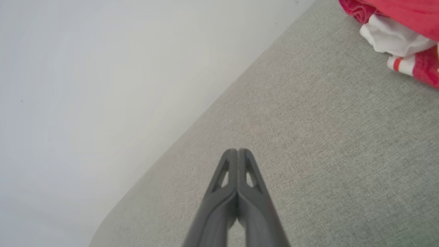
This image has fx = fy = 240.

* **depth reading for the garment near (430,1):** 14.0 cm.
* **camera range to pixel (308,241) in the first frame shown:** 16.9 cm.
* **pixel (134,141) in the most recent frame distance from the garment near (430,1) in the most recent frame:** 78.1 cm.
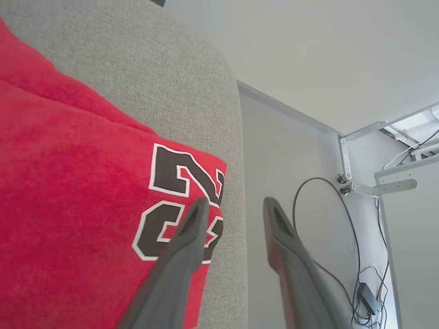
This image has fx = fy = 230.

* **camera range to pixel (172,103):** 27.2 cm.
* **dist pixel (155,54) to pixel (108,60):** 6.5 cm.
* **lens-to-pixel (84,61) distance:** 22.4 cm.
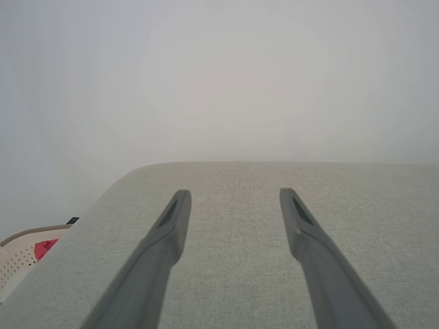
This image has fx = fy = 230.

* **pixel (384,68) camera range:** 54.9 cm.
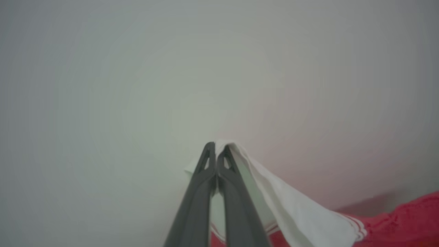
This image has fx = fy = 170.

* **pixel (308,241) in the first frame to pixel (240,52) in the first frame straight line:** 53.6 cm.
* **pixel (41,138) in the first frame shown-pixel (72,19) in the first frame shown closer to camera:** Pixel (72,19) in the first frame shown.
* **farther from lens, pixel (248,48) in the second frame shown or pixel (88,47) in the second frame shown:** Pixel (248,48) in the second frame shown.
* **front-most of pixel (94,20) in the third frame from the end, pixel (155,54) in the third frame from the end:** Pixel (94,20) in the third frame from the end.
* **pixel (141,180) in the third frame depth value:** 48.0 cm.
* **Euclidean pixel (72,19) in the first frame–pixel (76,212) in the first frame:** 78.9 cm.
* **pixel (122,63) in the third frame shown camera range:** 62.9 cm.
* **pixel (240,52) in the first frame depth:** 63.1 cm.
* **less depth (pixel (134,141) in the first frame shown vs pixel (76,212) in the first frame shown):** Pixel (134,141) in the first frame shown.
